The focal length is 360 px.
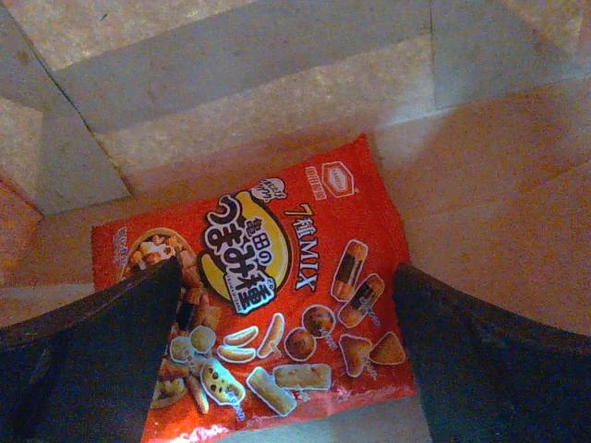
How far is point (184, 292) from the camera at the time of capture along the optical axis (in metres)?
0.14

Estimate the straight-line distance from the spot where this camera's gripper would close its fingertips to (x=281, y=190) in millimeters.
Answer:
33

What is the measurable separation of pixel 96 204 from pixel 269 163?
0.11 m

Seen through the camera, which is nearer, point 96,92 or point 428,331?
point 428,331

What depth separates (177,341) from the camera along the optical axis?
132 millimetres

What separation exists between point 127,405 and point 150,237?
0.07 meters

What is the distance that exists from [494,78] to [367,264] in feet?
0.36

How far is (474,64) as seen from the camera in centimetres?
16.3

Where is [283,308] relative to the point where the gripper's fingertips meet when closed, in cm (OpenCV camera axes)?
(0.0, 1.2, -1.5)

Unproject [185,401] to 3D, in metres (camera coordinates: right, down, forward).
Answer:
(-0.036, 0.062, 0.126)

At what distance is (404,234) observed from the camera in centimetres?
14.5

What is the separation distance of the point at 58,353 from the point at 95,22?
0.13 m

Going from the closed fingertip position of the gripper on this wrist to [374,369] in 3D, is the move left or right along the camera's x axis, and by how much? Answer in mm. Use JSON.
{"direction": "right", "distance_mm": 32}

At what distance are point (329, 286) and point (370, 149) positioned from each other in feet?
0.25

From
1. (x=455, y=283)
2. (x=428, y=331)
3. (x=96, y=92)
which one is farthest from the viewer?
(x=96, y=92)

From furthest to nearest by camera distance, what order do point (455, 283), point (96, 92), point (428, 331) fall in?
point (96, 92) > point (455, 283) > point (428, 331)

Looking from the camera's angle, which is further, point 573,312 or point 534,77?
point 534,77

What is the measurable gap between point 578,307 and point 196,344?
13.1 centimetres

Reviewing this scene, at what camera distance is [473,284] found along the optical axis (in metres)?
0.13

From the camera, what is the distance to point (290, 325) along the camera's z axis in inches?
5.19

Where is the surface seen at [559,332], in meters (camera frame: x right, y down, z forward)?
(0.058, 0.023, 0.077)

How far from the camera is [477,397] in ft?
0.26

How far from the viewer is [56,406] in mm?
69

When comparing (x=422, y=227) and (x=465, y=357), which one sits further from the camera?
(x=422, y=227)

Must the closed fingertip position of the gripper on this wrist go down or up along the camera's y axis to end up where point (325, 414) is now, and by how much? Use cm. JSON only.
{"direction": "down", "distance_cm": 4.7}

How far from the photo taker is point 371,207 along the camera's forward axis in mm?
147

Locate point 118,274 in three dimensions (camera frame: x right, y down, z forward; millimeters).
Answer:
(-67, 20, 143)
